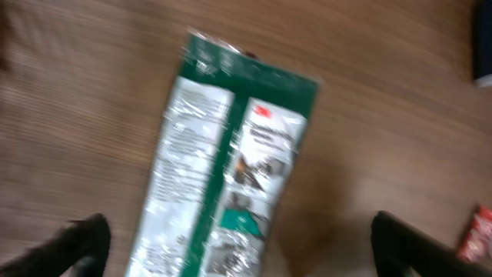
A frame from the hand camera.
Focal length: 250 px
Straight-line range from the fingertips to the long green glove package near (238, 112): 158 mm.
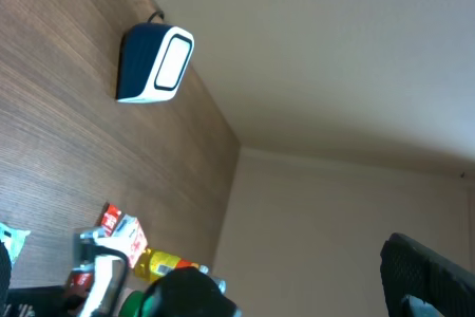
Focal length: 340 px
Straight-line range from the fingertips to the white barcode scanner: 405 mm.
